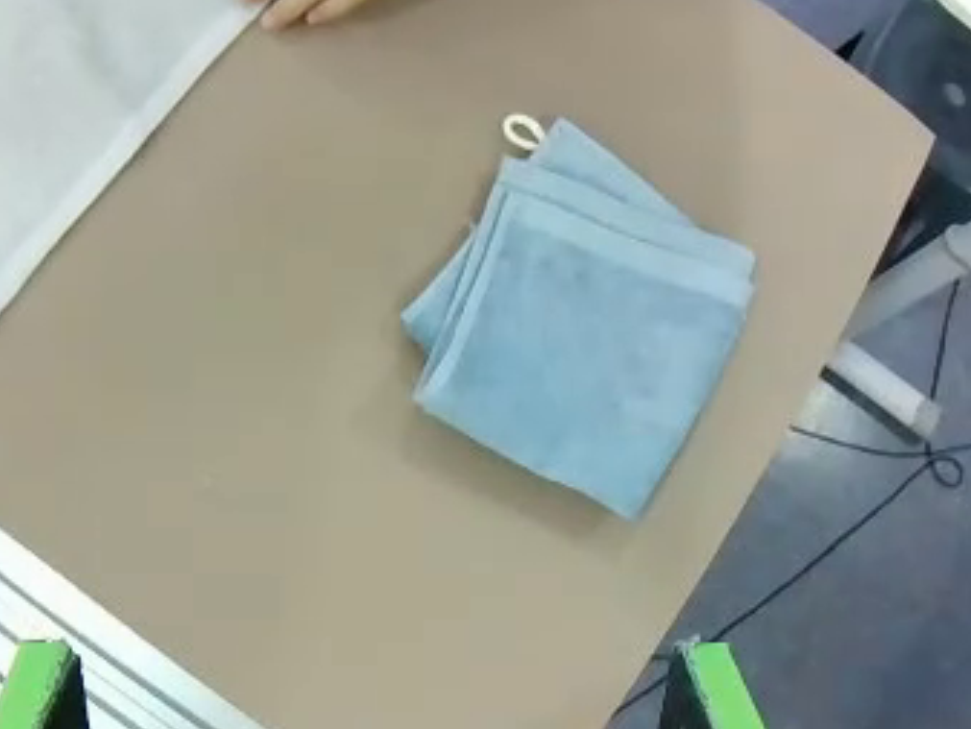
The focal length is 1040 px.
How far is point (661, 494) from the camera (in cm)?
61.1
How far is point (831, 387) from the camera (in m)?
1.575
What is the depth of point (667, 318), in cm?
61.5
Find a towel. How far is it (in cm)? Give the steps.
Pixel: (580, 329)
Edge pixels: (461, 245), (711, 395)
Span in the image = sqrt((711 - 461)^2 + (395 - 245)^2) = 292 px
True span ≈ 17.5 cm
Depth = focal length * true span / span in the image = 1040 * 17.5 / 292 = 62.3 cm
